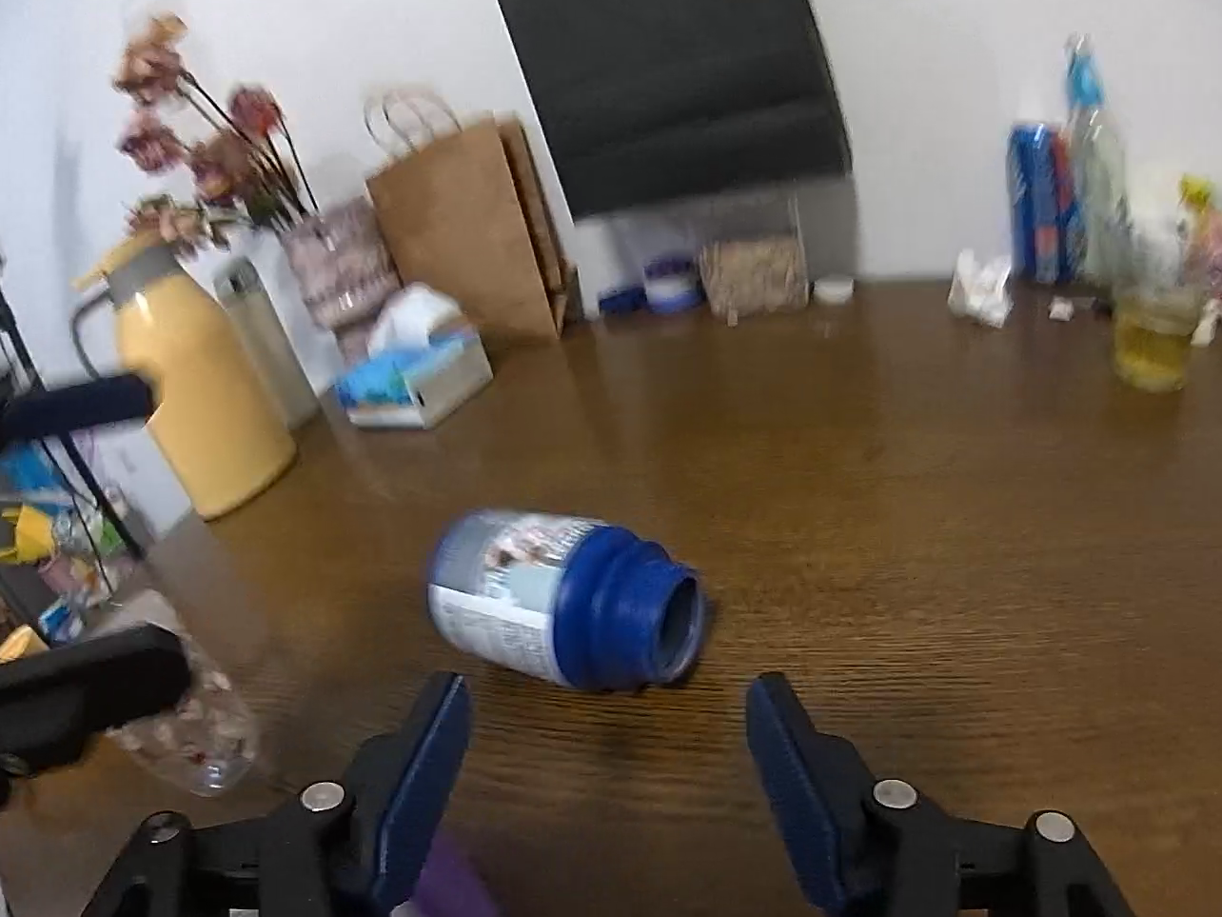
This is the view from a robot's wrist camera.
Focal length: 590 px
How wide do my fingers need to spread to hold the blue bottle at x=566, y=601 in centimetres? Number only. 5.9
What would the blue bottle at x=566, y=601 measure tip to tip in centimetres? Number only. 10.7
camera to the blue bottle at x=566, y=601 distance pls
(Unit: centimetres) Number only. 19.0
